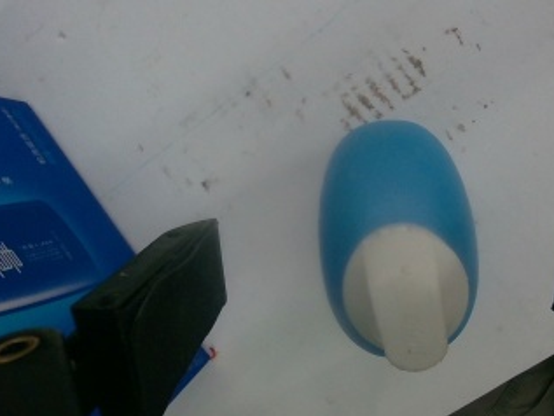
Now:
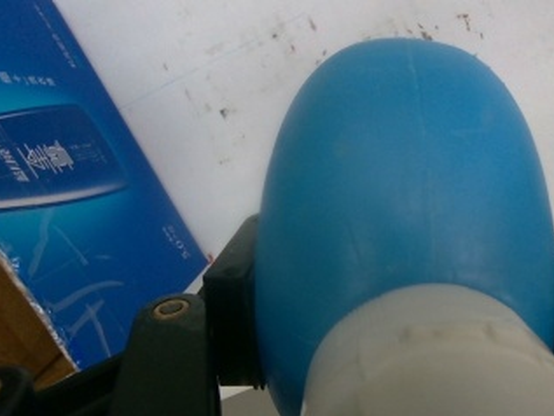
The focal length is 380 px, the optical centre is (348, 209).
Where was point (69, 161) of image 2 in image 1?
[16, 264]
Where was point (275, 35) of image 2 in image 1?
[248, 93]
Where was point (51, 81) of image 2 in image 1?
[8, 180]
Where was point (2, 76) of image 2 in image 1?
out of view
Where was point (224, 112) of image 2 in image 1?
[206, 184]
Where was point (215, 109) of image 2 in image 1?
[196, 182]
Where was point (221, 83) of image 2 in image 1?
[198, 153]
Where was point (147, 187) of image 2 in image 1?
hidden
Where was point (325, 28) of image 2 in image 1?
[301, 75]
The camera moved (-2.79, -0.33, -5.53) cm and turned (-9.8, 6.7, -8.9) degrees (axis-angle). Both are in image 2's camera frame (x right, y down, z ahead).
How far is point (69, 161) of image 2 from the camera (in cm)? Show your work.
Match in image 1: (16, 264)
Lens distortion: small
Corrected for the turn = (16, 264) rotated by (9.8, -6.7, 8.9) degrees = (-72, 139)
Disparity in x = -72 − 69 = -141 px
Pixels from centre = -72 − 348 = -420 px
Depth = (focal length × move right − pixels from centre × move ahead) / disparity = (380 × (-2.79) − (-420) × (-5.53)) / (-141) = (-1060.2 − 2322.6) / (-141) = -3382.8 / (-141) = 24.0 cm
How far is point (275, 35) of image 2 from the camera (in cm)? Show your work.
Match in image 1: (248, 93)
Lens distortion: small
Corrected for the turn = (248, 93) rotated by (9.8, -6.7, 8.9) degrees = (216, -9)
Disparity in x = 216 − 275 = -59 px
Pixels from centre = 216 − 348 = -132 px
Depth = (focal length × move right − pixels from centre × move ahead) / disparity = (380 × (-2.79) − (-132) × (-5.53)) / (-59) = (-1060.2 − 729.96) / (-59) = -1790.16 / (-59) = 30.3 cm
